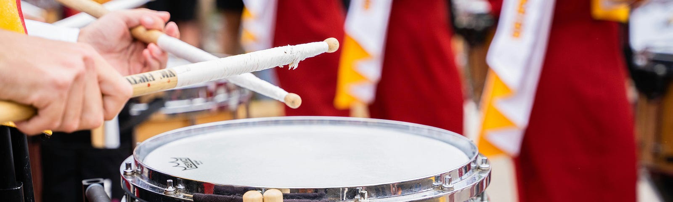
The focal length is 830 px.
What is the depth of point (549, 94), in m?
1.297
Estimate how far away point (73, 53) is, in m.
0.678
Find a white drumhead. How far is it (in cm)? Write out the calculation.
Location: (306, 156)
Opposite edges: (141, 159), (467, 156)
Size in the image = sqrt((467 - 141)^2 + (159 - 156)^2) = 326 px
Actual size ≈ 34.9 cm
Distance from the camera = focal length * actual size / size in the image = 830 * 34.9 / 326 = 88.9 cm
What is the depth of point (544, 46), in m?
1.298
